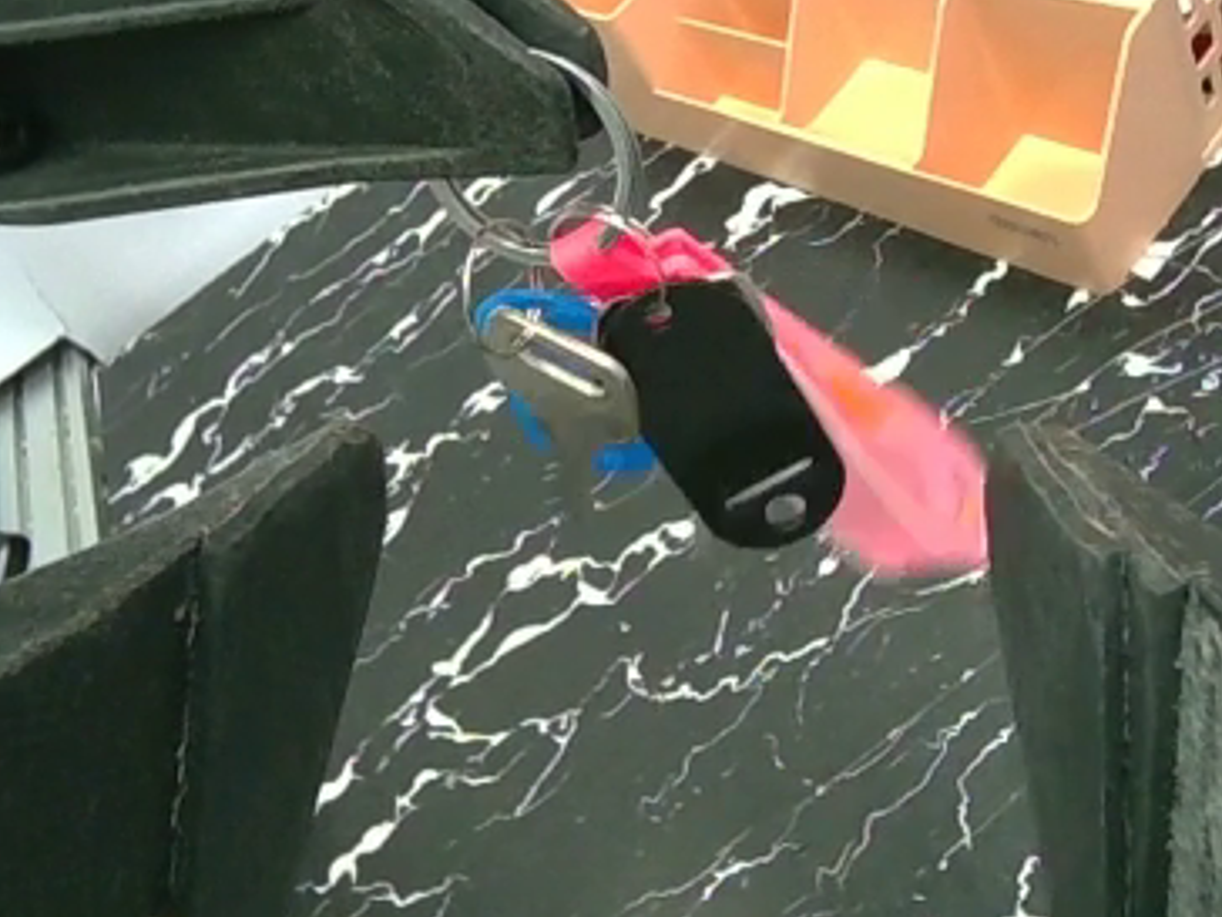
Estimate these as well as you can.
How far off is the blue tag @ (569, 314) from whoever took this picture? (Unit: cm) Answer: Looks like 17.1 centimetres.
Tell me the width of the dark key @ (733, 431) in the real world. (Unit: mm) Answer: Just about 20 millimetres.
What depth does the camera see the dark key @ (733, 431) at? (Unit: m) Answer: Roughly 0.171 metres.
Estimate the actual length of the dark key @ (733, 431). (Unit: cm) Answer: It comes to about 3.9 centimetres.
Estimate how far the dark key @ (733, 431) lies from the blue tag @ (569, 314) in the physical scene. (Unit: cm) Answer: Roughly 2.6 centimetres.
